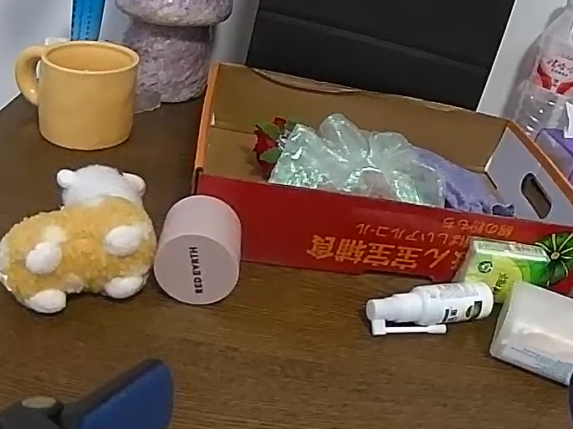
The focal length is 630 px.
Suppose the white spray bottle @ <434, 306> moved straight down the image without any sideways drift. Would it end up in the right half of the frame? Yes
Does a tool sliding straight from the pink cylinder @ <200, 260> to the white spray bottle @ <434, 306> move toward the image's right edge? Yes
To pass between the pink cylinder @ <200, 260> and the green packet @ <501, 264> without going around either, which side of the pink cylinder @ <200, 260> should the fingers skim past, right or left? Right
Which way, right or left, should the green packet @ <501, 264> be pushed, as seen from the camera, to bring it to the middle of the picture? Left
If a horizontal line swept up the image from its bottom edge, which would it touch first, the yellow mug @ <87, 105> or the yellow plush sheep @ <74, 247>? The yellow plush sheep
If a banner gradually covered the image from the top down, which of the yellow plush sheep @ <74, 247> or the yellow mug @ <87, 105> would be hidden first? The yellow mug
